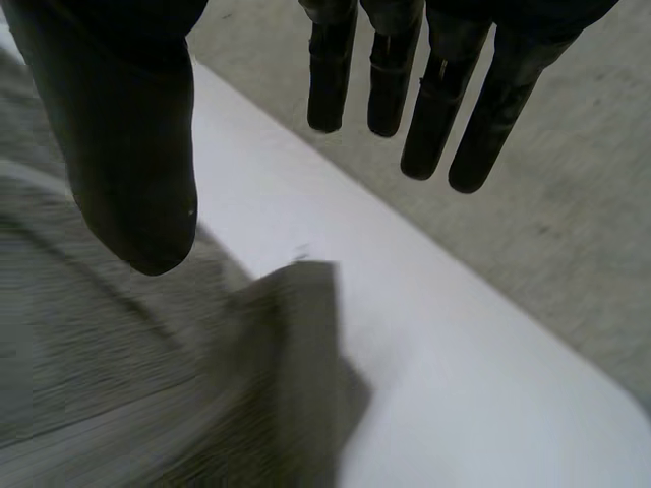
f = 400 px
Input: Give me the depth of the spot at pixel (550,413). (Unit: inches) Tell me briefly.
Output: 14.9 inches or so.
Input: is the spot at pixel (504,408) nearer to camera compared to the spot at pixel (361,165)
Output: Yep.
Input: Is it the case that the spot at pixel (344,169) lies farther from the camera than the spot at pixel (592,26)?
Output: Yep.
Input: Not the pixel distance, the real one: how far is the spot at pixel (306,140) from the spot at pixel (550,413) in inches? Tell me briefly.
Output: My estimate is 20.2 inches.
Input: Which lies at the greater depth: the spot at pixel (306,140) or the spot at pixel (483,275)? Tell me briefly.
Output: It's the spot at pixel (306,140).
Input: distance the spot at pixel (344,169) and the spot at pixel (361,165)
(Unit: inches) Tell me briefly.
Output: About 1.2 inches, straight-line.
